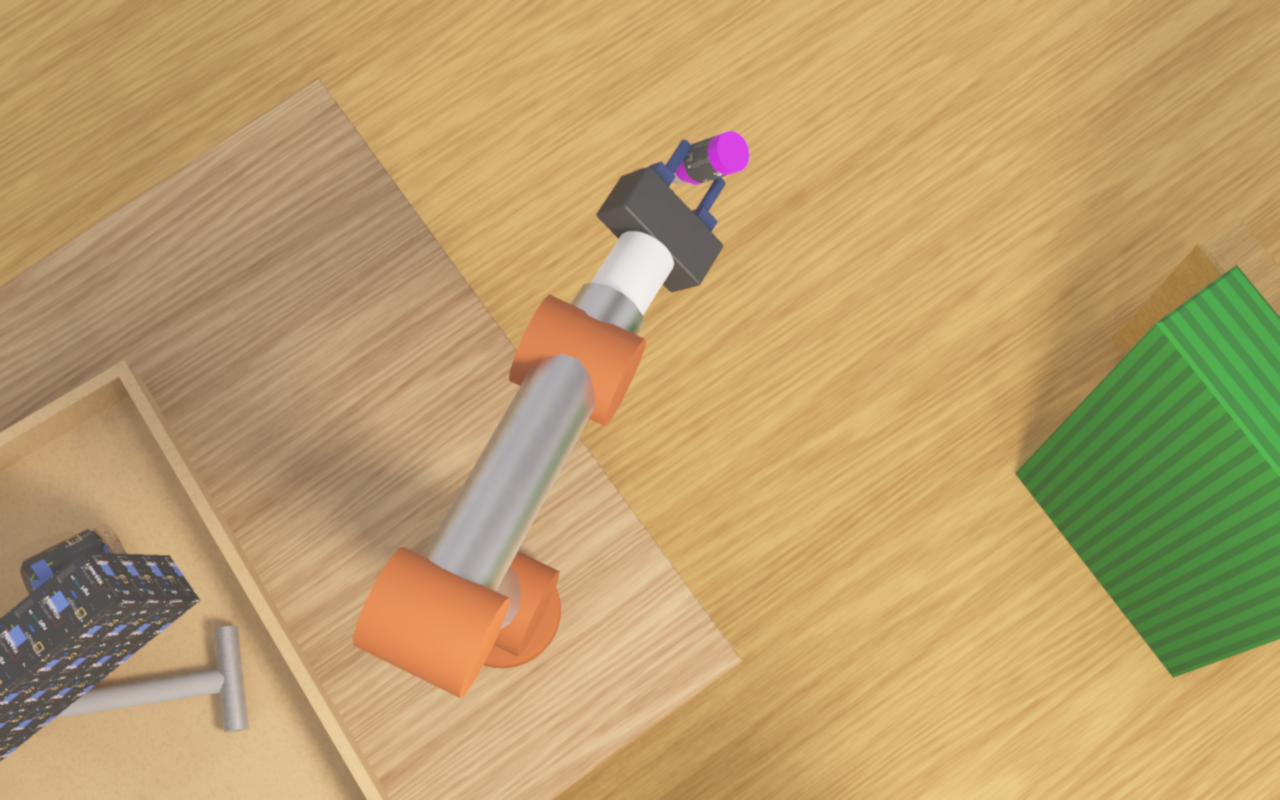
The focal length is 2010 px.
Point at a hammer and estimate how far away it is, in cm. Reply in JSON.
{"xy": [182, 687], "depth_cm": 213.6}
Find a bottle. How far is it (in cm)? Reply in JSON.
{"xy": [713, 159], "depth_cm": 205.5}
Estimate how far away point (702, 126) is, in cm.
295.5
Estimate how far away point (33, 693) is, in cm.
196.6
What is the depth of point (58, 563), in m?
2.083
